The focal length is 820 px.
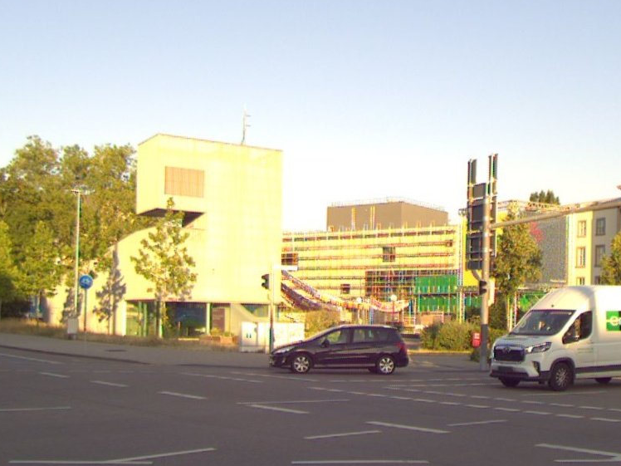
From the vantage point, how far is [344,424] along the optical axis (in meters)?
12.0

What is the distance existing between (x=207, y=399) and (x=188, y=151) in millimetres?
43965

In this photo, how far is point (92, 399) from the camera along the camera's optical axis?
14.4 meters

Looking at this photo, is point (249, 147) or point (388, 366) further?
point (249, 147)

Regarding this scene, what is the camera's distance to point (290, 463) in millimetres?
8470

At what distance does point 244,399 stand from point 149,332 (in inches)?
1071

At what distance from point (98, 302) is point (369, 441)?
60.0m

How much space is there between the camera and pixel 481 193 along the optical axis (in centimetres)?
3111

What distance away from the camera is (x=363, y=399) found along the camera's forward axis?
16227 millimetres

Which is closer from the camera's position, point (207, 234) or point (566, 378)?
point (566, 378)

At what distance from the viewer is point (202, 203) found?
191 feet

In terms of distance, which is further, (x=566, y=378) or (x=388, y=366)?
(x=388, y=366)

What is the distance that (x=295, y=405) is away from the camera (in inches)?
566

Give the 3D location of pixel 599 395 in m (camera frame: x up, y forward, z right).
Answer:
(-3.55, 18.16, 6.61)

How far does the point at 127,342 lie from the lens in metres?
40.6

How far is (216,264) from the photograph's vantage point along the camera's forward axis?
5830 centimetres

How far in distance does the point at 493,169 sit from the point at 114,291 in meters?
39.9

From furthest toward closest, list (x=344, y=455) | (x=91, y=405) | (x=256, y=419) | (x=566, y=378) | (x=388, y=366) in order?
(x=388, y=366), (x=566, y=378), (x=91, y=405), (x=256, y=419), (x=344, y=455)

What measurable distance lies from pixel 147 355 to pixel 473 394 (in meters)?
17.0

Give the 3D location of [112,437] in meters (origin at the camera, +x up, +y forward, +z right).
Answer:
(-2.41, 9.96, -2.43)

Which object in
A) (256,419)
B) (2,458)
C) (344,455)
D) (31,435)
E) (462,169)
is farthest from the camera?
(462,169)

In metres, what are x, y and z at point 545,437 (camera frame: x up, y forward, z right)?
(-2.75, 11.17, 3.31)

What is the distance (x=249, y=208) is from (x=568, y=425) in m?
48.4
